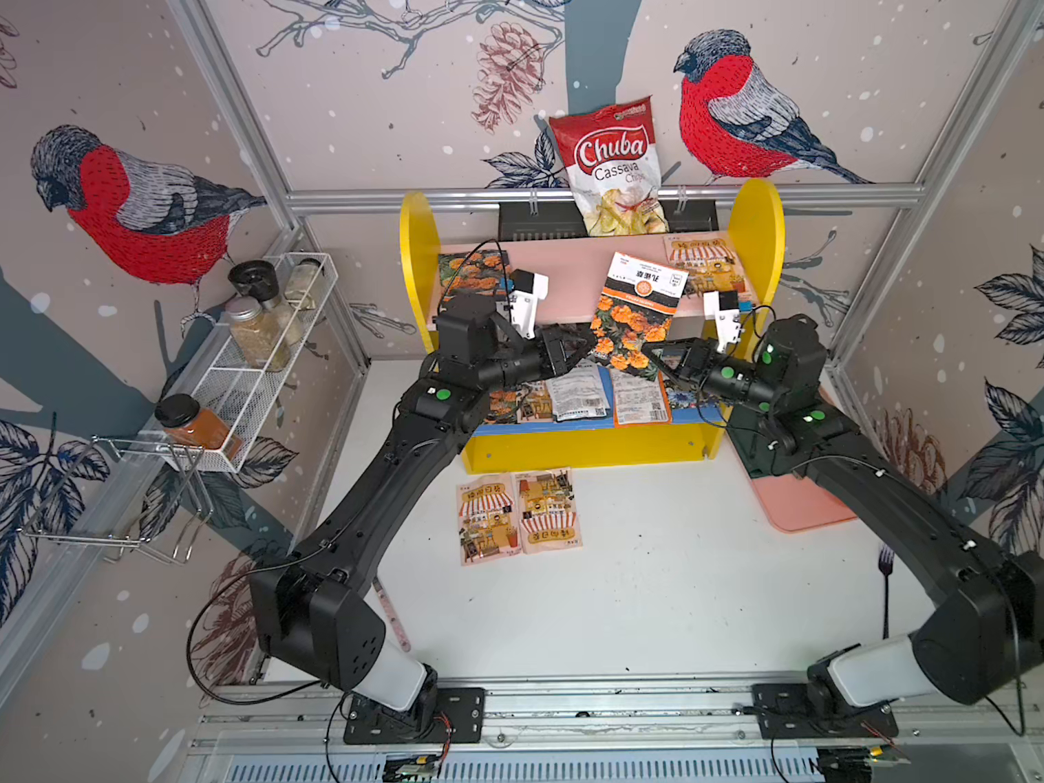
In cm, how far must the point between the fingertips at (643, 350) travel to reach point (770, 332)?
18.5
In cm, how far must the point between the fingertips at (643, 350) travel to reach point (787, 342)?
20.4
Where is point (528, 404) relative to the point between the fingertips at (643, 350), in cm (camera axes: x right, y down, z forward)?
-18.5, 8.1, 23.3
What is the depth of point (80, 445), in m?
0.586
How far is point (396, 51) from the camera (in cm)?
79.2
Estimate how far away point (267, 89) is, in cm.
81.8
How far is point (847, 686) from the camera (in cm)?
62.5
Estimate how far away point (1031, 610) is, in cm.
42.4
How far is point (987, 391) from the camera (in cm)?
82.7
